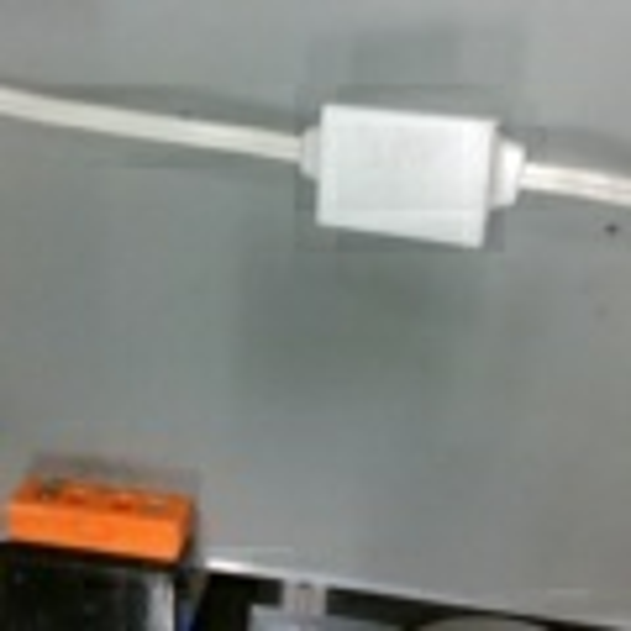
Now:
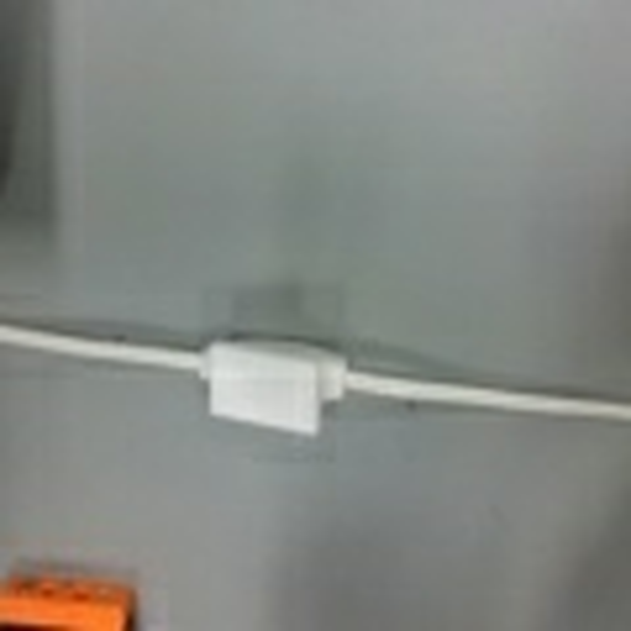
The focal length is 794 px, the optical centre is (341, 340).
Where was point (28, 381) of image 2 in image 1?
[51, 187]
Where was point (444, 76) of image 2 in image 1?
out of view
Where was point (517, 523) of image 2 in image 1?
out of view
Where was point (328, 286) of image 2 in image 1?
[503, 22]
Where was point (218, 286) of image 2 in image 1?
[330, 27]
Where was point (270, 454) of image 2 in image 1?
[394, 305]
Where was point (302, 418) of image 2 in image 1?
[461, 221]
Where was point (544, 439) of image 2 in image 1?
out of view
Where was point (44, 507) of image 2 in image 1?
[73, 380]
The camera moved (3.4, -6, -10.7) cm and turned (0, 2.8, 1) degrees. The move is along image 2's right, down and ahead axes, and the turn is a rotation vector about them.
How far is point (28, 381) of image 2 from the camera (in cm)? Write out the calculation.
Match in image 1: (51, 187)
Lens distortion: small
With the camera's turn undone = (51, 187) rotated by (0, -2.8, -1) degrees = (3, 190)
Shift in y = 190 - 381 = -191 px
Pixels from centre = 190 - 340 = -150 px
Depth = (focal length · move down - pixels from centre · move ahead) / shift = (794 · (-6) - (-150) · (-10.7)) / (-191) = (-4764 - 1605) / (-191) = -6369 / (-191) = 33.3 cm
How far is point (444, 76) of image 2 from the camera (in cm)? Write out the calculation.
Match in image 1: out of view, so can't triangulate
Estimated depth ≈ 28.4 cm
